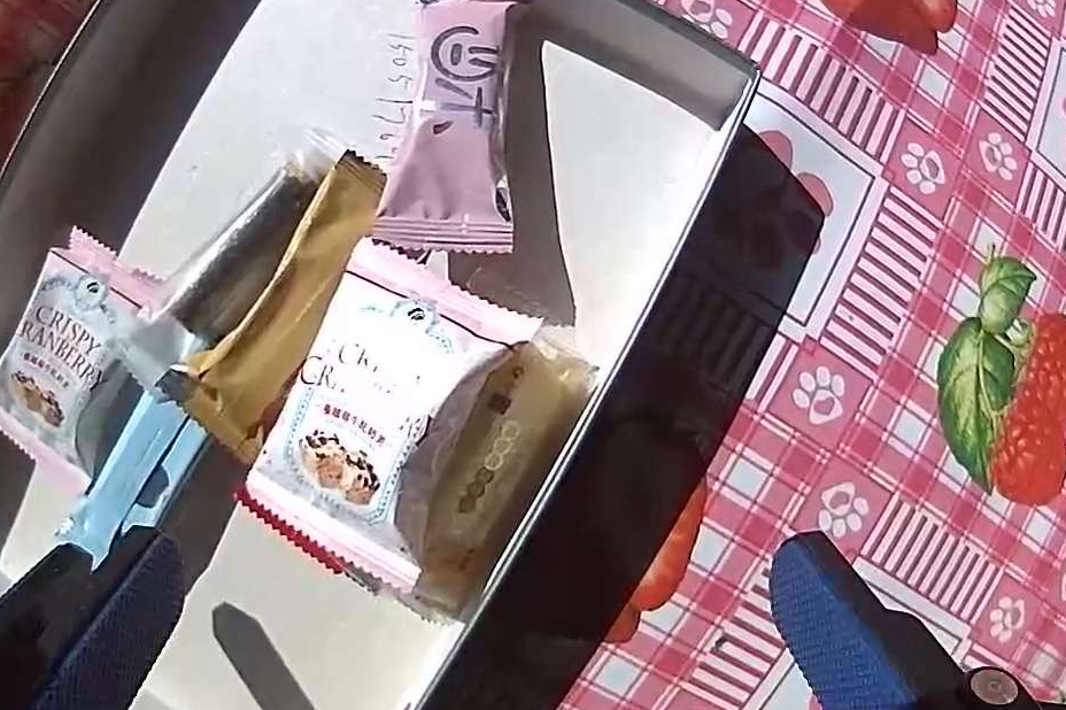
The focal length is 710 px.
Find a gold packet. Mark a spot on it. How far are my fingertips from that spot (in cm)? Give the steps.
Where the fingertips would meet: pixel (475, 532), depth ≈ 12.9 cm
Gold packet: pixel (239, 377), depth ≈ 20.4 cm
Ahead = object depth - fingertip depth = 20.4 - 12.9 = 7.5 cm
Right of the fingertips ≈ -7.0 cm
Down from the fingertips ≈ -2.5 cm
Distance = √(ahead² + right² + down²) = √(7.5² + (-7.0)² + (-2.5)²) = 10.6 cm
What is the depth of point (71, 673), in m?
0.067
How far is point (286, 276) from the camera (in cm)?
20.7
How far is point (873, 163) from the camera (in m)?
0.215
